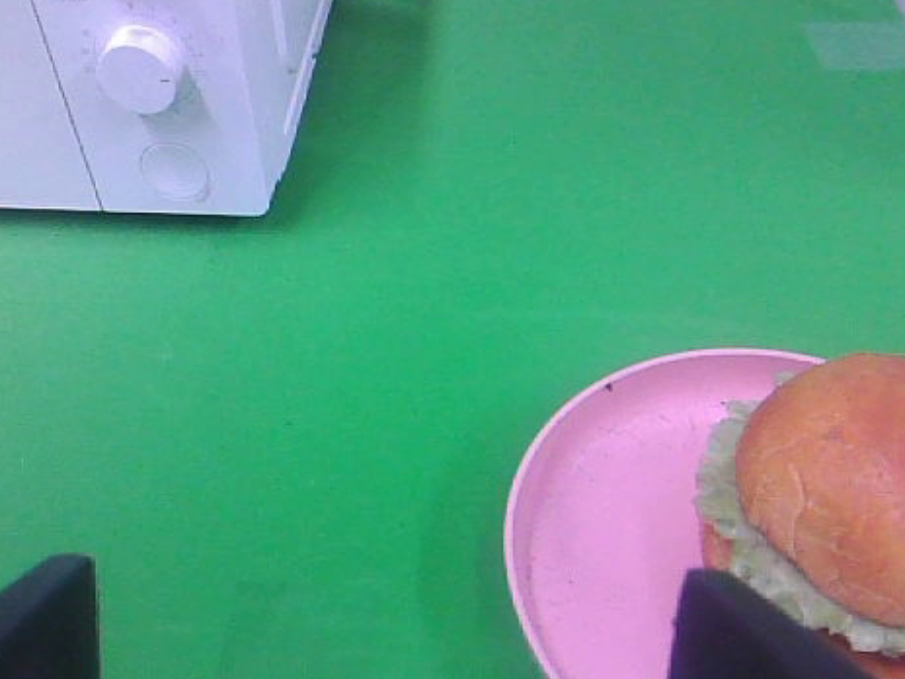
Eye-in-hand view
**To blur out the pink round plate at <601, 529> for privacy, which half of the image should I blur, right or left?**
Right.

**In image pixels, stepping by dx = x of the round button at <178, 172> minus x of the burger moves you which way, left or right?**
Left.

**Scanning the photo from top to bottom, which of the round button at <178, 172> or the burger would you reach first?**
The round button.

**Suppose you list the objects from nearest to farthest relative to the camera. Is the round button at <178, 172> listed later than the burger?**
Yes.

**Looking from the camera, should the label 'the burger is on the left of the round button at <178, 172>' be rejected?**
Yes.

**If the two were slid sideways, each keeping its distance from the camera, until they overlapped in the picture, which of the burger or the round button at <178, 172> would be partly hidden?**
The round button.

